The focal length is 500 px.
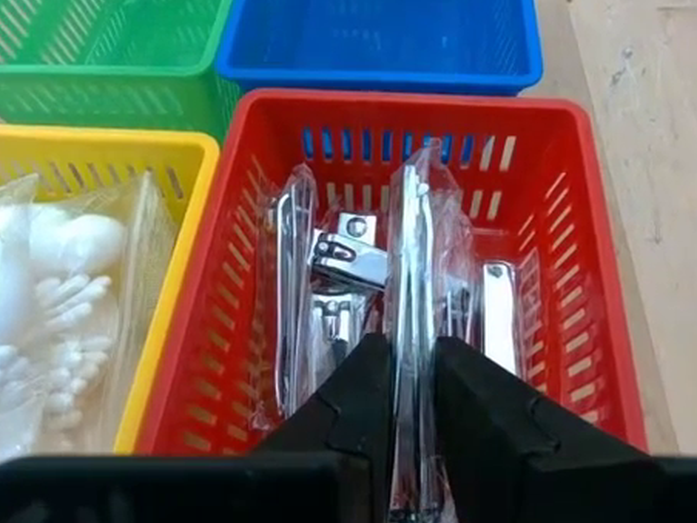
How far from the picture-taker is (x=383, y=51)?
0.845 feet

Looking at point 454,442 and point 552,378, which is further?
point 552,378

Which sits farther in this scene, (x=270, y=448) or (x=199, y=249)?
(x=199, y=249)

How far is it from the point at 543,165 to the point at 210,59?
4.70 inches

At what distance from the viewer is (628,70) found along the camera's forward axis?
0.24 meters

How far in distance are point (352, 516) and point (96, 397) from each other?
111 mm

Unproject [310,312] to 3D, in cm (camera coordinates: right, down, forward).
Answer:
(-1.2, 1.6, 16.2)

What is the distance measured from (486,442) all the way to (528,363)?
0.10 meters

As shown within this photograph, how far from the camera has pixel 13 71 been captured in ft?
0.60

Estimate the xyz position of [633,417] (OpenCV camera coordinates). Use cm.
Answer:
(6.5, 3.5, 11.2)

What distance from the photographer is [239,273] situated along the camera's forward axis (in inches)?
6.10

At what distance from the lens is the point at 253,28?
0.656 ft

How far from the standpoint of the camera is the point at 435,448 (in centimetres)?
9.2

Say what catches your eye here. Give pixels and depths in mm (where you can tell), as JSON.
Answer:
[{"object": "red basket", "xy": [565, 252], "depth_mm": 151}, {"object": "clear-wrapped packet", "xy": [412, 281]}]

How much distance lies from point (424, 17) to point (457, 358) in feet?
0.76

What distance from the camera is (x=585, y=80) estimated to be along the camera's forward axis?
0.24 metres

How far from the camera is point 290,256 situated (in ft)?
0.54

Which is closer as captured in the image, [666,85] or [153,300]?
[153,300]
